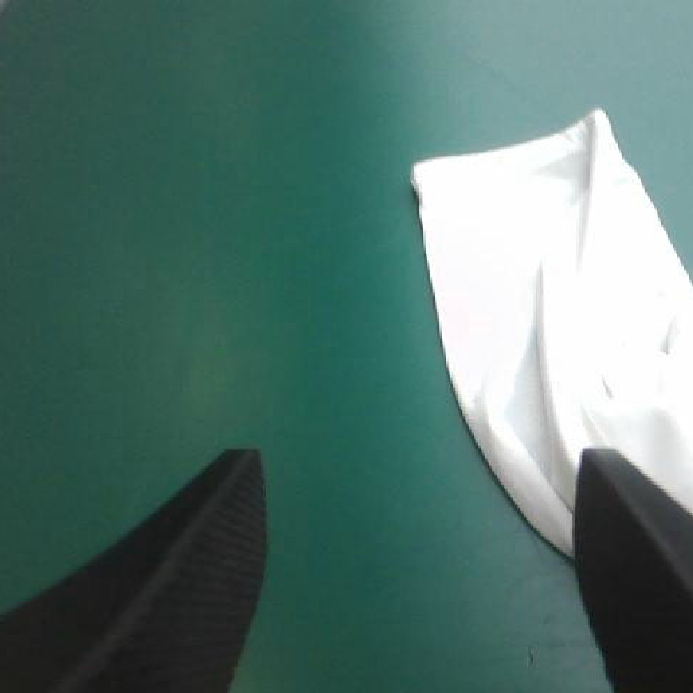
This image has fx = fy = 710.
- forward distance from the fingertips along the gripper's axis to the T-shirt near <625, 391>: 8 inches
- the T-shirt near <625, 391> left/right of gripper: right
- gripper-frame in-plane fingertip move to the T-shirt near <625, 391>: right by 4 inches and down by 3 inches
